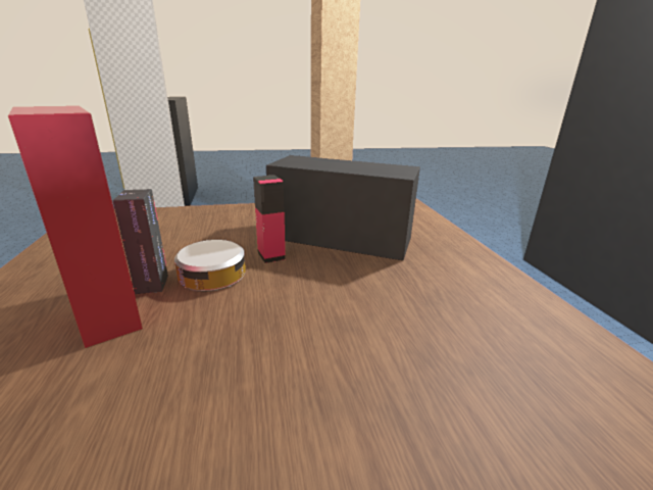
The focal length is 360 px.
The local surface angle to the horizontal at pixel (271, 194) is 90°.
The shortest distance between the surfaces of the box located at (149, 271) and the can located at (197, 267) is 0.5 inches.
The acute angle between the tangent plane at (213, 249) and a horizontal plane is 0°.
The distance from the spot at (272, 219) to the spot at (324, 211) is 3.4 inches.
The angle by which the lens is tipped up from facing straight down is 65°.
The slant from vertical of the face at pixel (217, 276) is 0°.
